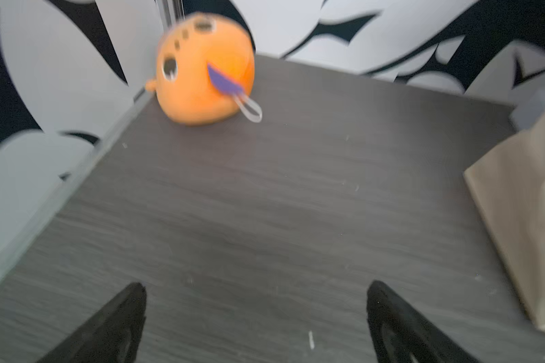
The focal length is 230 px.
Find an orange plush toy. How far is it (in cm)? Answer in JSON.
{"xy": [205, 57], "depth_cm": 21.8}
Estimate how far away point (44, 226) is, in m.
0.204
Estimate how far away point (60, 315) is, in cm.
16.6
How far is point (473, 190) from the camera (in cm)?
24.8
